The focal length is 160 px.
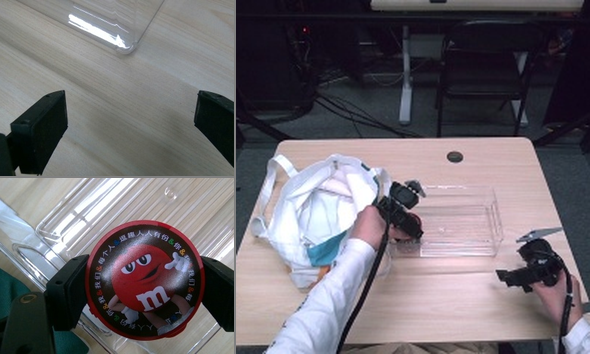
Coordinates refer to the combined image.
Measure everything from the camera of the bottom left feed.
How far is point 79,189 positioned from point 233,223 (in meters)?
0.168

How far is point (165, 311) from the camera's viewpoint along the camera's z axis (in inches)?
2.86

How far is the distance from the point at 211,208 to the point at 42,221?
0.179 metres

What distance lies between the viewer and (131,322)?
74mm

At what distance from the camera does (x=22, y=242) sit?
17.2cm

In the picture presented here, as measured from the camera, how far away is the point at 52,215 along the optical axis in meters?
0.173

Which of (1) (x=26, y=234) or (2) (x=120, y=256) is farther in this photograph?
(1) (x=26, y=234)

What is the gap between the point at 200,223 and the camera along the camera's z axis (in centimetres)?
16.1

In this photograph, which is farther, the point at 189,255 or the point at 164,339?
the point at 164,339

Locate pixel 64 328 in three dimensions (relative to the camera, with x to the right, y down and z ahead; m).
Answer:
(-0.024, 0.029, 0.075)

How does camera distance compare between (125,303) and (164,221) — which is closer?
(125,303)

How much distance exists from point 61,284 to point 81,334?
4.54 inches

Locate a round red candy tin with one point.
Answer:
(145, 278)

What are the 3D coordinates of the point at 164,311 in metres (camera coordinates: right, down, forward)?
(0.023, 0.021, 0.073)

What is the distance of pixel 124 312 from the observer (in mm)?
75

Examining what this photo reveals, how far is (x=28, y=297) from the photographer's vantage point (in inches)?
2.85

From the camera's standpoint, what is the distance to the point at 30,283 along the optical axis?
0.556 ft

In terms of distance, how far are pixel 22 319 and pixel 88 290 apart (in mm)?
29
